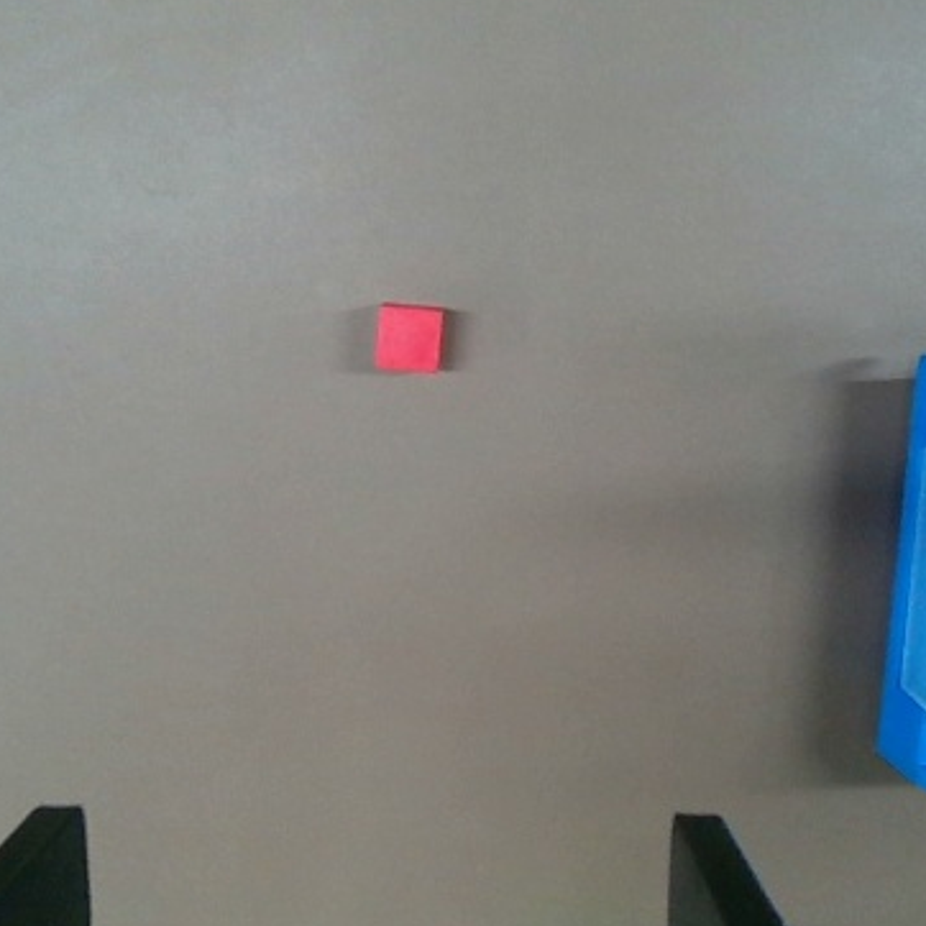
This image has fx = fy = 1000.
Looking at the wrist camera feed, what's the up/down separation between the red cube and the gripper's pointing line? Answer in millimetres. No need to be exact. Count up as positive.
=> +126
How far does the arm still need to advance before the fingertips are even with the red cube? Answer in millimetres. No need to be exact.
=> 405
